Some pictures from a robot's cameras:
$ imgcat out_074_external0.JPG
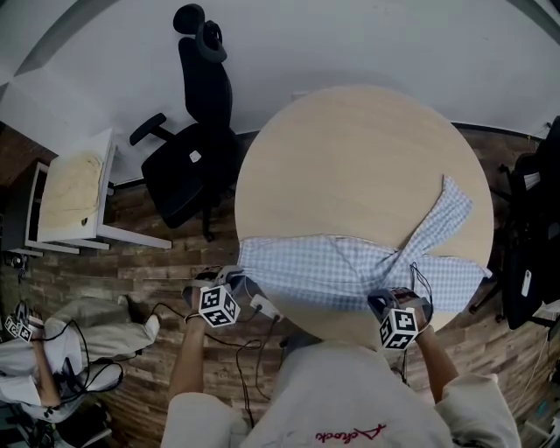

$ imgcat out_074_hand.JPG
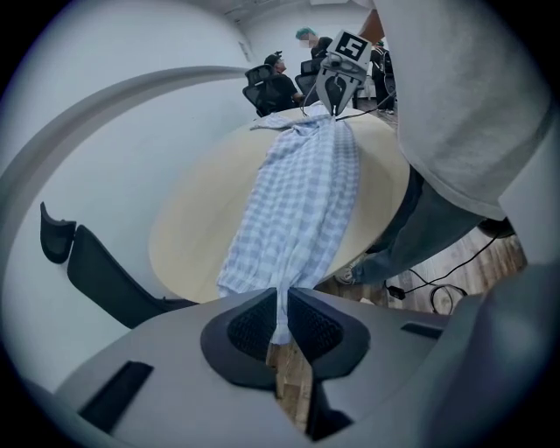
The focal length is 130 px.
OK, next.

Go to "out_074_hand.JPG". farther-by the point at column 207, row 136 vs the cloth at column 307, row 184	916mm.
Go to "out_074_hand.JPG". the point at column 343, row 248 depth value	159mm.
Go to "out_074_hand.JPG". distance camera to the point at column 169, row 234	313mm.
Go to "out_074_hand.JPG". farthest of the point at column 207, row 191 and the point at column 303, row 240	The point at column 207, row 191.
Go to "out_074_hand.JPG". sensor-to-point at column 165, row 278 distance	228mm.
